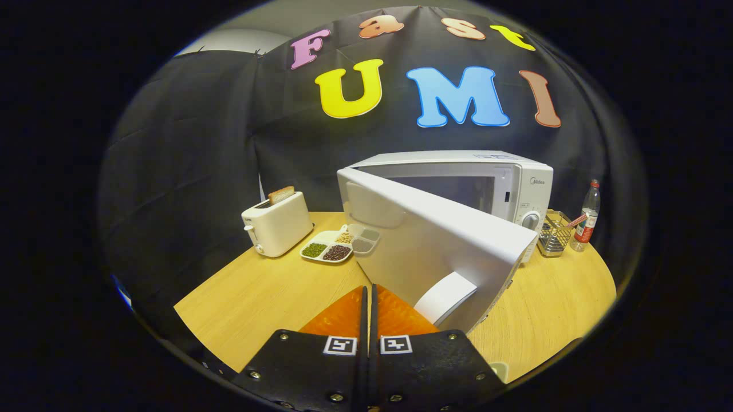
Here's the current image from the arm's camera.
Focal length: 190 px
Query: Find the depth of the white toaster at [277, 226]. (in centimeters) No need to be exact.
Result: 49 centimeters
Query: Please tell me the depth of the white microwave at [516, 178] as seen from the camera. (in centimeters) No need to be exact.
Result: 24 centimeters
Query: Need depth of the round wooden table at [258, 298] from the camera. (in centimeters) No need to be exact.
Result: 34 centimeters
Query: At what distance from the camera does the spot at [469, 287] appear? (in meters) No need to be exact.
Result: 0.10 meters
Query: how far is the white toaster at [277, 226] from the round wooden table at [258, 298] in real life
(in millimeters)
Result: 240 millimeters
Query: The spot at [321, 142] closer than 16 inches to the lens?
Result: No
